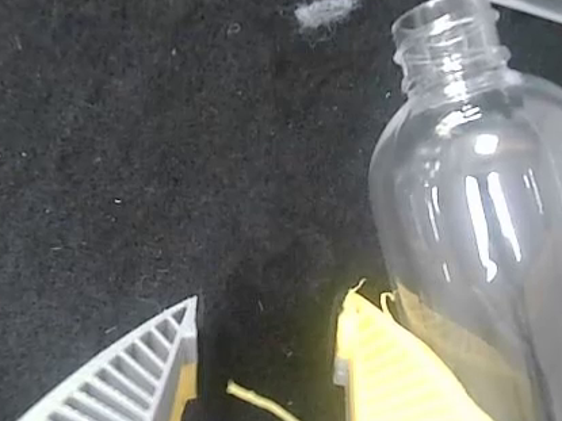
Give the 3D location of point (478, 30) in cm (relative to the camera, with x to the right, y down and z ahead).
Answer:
(4.1, -3.7, 13.0)

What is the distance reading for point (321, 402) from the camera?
0.148 metres

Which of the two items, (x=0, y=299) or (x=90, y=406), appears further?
(x=0, y=299)

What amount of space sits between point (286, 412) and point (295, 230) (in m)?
0.044

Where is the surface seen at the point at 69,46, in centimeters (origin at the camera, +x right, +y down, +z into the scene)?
(-5.3, -4.1, 15.4)

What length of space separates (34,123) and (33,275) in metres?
0.038

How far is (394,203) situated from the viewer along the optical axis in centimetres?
13.2

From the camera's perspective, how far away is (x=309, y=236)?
5.92 inches

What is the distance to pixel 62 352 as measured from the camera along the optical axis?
149 mm

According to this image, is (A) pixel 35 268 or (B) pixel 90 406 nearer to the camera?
(B) pixel 90 406

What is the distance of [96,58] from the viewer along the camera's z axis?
153 mm

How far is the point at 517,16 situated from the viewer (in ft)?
0.500

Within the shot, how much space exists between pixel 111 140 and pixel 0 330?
5.4 cm

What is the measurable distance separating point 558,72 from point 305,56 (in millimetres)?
61

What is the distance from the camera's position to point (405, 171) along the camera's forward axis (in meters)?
0.132

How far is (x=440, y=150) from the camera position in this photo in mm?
126

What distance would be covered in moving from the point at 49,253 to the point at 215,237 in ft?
0.136

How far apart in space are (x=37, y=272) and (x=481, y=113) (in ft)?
0.357

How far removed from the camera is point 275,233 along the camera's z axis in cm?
15.0

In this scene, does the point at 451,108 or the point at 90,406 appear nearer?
the point at 90,406

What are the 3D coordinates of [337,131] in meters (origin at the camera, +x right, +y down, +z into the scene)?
(0.014, -0.019, 0.152)
